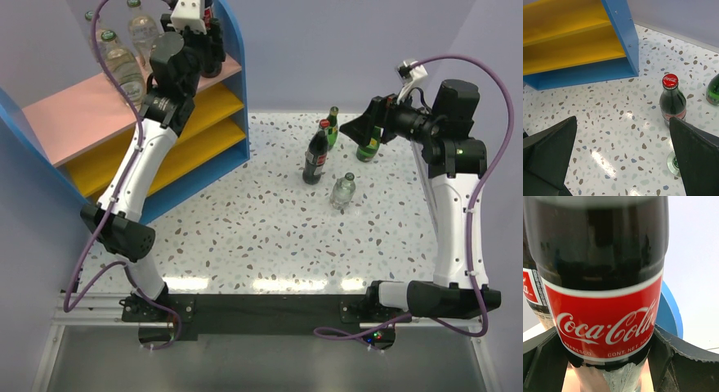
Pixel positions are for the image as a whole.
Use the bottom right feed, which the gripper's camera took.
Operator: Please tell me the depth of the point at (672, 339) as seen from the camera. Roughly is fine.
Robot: From the lens, the point at (672, 339) is about 9 cm away.
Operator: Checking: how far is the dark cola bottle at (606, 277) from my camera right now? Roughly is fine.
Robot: From the viewpoint of this photo, the dark cola bottle at (606, 277) is 6 cm away.
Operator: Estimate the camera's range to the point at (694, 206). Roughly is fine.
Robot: Measured from the camera, the point at (694, 206) is 35 cm away.
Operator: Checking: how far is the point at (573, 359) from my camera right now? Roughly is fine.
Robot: The distance between the lens and the point at (573, 359) is 10 cm.
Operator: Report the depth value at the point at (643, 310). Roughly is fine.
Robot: The depth of the point at (643, 310) is 8 cm.
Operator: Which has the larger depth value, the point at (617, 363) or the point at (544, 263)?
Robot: Between the point at (617, 363) and the point at (544, 263), the more distant from the lens is the point at (617, 363).
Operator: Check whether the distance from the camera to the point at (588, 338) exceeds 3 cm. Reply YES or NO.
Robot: YES
